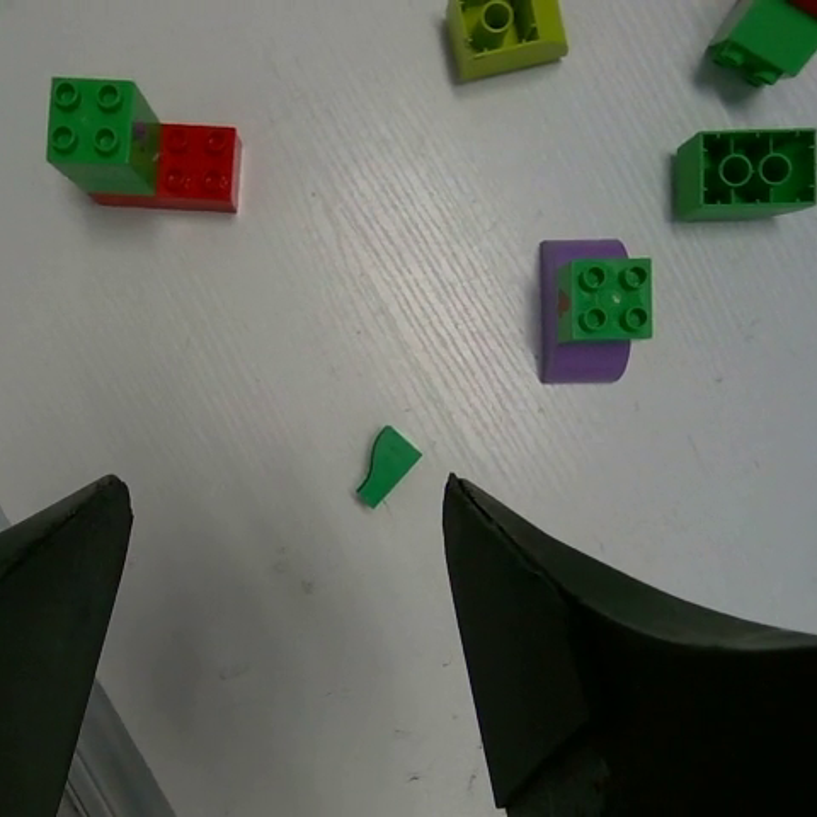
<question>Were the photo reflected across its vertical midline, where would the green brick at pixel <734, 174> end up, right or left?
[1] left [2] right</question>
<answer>[1]</answer>
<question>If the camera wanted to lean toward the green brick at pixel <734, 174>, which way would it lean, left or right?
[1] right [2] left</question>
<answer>[1]</answer>
